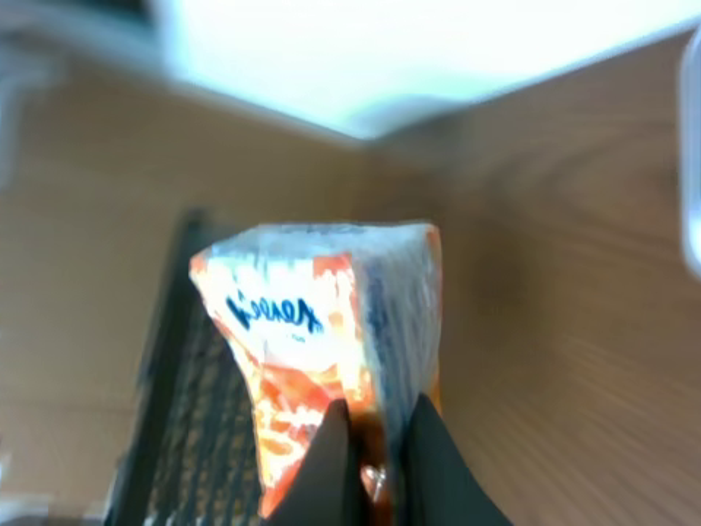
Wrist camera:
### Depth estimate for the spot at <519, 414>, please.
14.0 in.

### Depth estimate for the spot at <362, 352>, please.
3.1 in.

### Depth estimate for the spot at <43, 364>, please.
31.2 in.

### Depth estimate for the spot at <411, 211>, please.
23.9 in.

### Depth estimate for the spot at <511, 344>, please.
14.9 in.

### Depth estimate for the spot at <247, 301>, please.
3.7 in.

